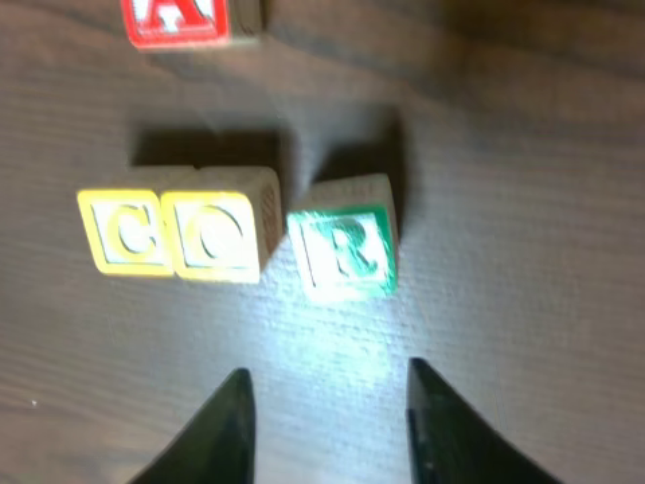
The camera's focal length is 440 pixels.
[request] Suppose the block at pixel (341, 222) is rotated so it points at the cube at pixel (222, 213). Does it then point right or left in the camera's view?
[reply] left
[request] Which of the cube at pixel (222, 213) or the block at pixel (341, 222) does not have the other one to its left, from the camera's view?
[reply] the cube
